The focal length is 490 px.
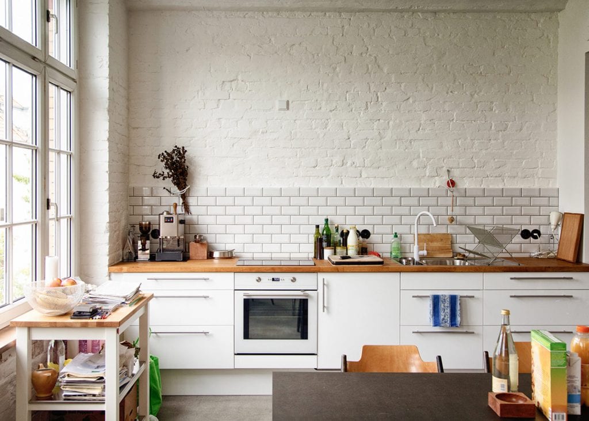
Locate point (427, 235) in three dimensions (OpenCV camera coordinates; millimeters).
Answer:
(1232, 235, 4559)

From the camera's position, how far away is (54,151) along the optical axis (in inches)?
136

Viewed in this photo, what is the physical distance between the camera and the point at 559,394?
1.56 m

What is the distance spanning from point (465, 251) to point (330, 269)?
1.46 m

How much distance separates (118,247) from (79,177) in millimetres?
677

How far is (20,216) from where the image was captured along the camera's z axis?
2945 mm

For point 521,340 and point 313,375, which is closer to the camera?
point 313,375

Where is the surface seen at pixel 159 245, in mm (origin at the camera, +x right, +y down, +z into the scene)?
(-1184, 302, 4289)

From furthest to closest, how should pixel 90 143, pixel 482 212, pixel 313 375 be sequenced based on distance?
pixel 482 212, pixel 90 143, pixel 313 375

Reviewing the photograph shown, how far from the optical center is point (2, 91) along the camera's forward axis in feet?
9.02

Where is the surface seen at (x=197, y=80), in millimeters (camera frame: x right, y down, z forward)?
(-893, -1192, 4520)

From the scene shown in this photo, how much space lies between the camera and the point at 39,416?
118 inches

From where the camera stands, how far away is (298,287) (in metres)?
3.94

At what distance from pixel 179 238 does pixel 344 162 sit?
165 cm

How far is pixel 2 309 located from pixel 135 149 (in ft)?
6.89

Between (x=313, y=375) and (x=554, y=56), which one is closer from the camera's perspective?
(x=313, y=375)

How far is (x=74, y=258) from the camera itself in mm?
3803

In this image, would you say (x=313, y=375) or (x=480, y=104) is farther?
(x=480, y=104)

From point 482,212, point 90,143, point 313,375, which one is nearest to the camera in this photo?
point 313,375

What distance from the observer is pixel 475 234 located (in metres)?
4.30

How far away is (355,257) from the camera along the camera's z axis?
165 inches

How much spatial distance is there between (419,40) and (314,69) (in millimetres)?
1021

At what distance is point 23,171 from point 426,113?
3.36 m
